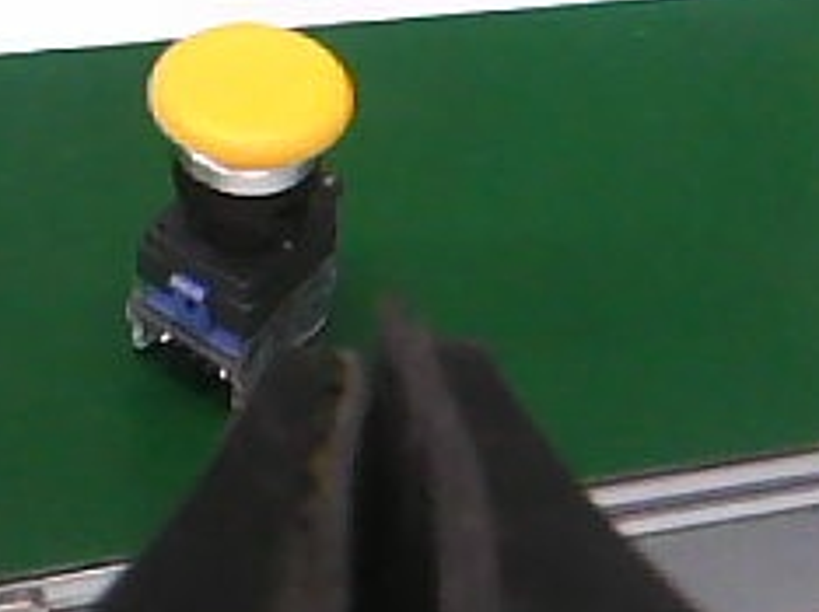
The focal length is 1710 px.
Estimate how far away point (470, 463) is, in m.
0.098
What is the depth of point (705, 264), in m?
0.401
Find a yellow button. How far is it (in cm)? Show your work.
Pixel: (250, 96)
Edge pixels: (148, 97), (351, 97)
Apparent span = 351 − 148 = 203 px
Physical span ≈ 3.8 cm
Depth = focal length × physical span / apparent span = 1710 × 3.8 / 203 = 32.0 cm
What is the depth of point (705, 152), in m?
0.429
